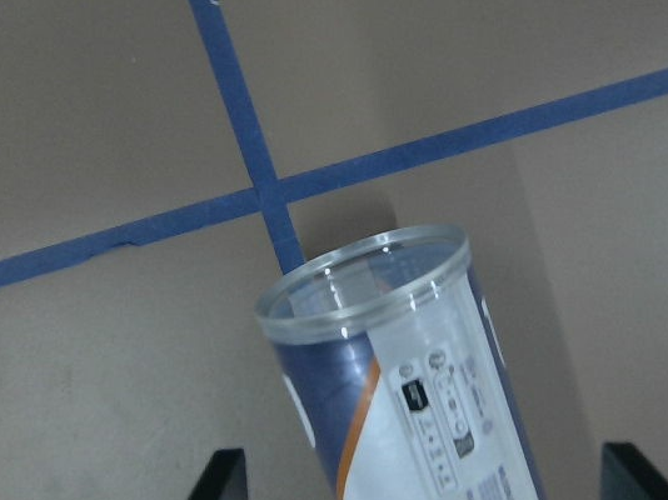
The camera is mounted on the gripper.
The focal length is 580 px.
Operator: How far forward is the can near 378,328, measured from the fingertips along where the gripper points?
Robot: 0.011 m
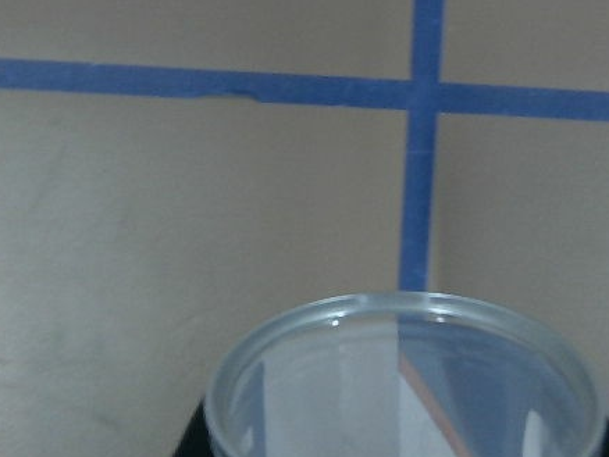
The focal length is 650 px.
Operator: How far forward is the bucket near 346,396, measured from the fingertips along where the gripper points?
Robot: 0.019 m
